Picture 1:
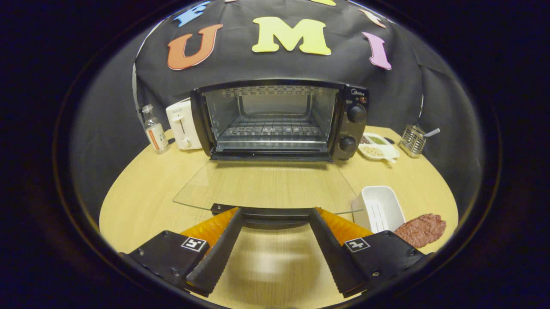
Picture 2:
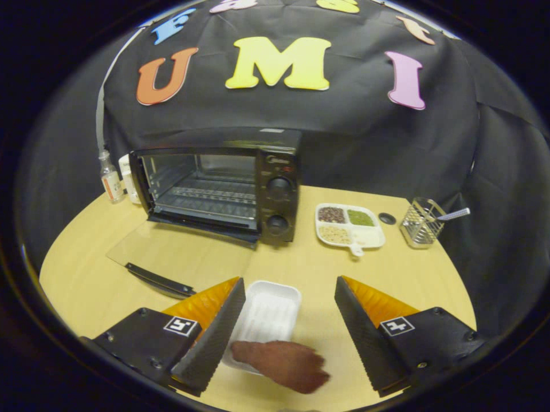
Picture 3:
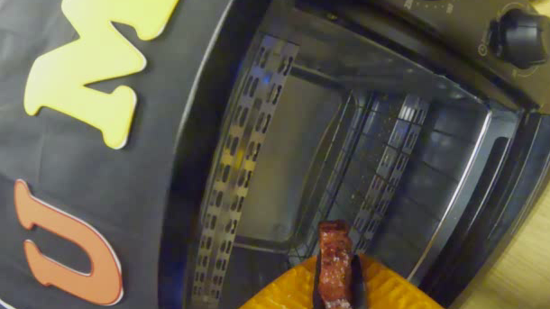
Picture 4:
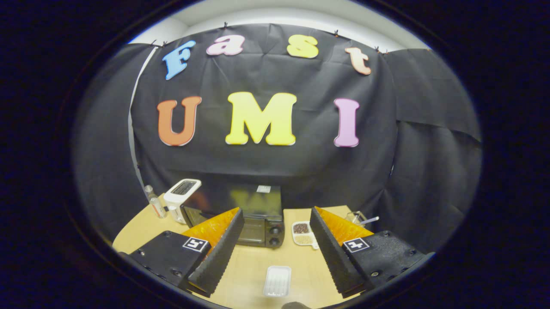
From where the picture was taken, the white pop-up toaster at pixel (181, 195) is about 443 mm away.
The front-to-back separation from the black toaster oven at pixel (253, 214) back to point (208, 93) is 231 mm.
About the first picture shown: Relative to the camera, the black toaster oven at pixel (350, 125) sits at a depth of 243 mm.
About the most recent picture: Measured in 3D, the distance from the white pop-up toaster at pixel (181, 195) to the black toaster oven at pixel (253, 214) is 336 mm.
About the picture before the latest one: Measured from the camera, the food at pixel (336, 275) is 105 mm away.
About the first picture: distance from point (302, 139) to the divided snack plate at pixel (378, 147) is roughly 261 mm
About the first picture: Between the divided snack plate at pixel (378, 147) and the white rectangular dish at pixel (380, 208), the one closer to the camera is the white rectangular dish.
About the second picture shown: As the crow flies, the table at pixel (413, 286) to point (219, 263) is 363 mm.
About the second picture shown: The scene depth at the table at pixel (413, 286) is 233 mm.
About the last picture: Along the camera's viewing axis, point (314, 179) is 719 mm out.
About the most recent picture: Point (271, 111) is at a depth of 648 mm.
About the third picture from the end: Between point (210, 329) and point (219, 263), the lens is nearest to point (210, 329).
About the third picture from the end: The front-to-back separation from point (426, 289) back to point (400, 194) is 400 mm.
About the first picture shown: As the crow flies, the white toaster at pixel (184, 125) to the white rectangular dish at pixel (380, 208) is 506 mm.
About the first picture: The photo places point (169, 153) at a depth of 364 mm.
